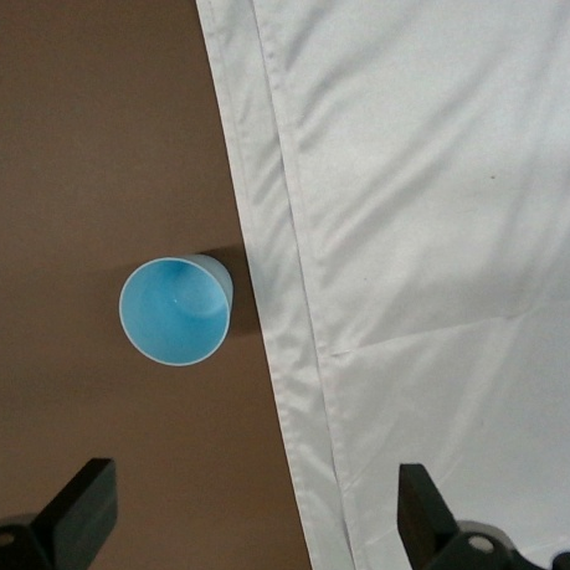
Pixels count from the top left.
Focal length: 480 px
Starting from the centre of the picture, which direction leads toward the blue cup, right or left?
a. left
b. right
a. left
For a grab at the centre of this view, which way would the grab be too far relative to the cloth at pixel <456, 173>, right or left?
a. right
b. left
b. left
